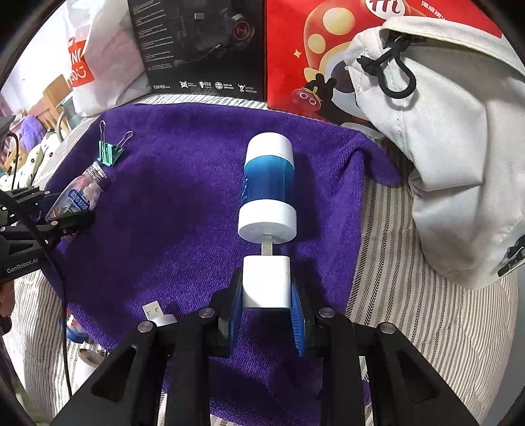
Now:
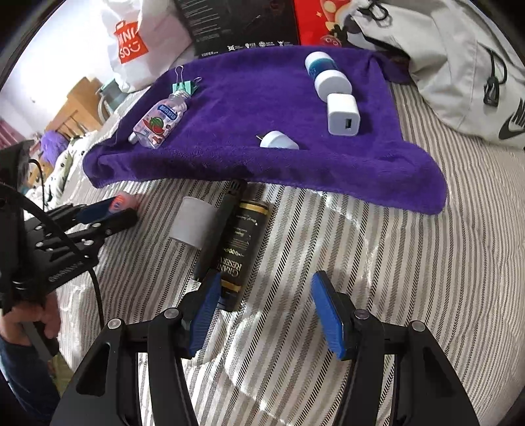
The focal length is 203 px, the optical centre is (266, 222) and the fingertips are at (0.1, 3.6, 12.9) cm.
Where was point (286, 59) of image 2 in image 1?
[231, 127]
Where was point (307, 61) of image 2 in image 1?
[248, 154]
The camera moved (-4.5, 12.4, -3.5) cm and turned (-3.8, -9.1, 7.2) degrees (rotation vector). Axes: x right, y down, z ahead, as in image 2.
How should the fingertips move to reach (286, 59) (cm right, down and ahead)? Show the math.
Match in image 1: (231, 127)
Lens distortion: too large to triangulate
Estimated depth ~ 20.4 cm
Right of the camera ~ 2.7 cm
Down from the camera ~ -22.0 cm
From the fingertips = (right, down, depth) - fingertips = (2.7, -22.0, 20.4) - (0.1, 3.6, 12.9) = (2.6, -25.6, 7.5) cm
Between the fingers? no
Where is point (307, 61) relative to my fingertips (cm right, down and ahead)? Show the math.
Match in image 1: (248, 154)
Lens distortion: too large to triangulate
Estimated depth ~ 17.6 cm
Right of the camera ~ 4.8 cm
Down from the camera ~ -18.8 cm
From the fingertips = (right, down, depth) - fingertips = (4.8, -18.8, 17.6) - (0.1, 3.6, 12.9) = (4.7, -22.4, 4.7) cm
Between the fingers? no
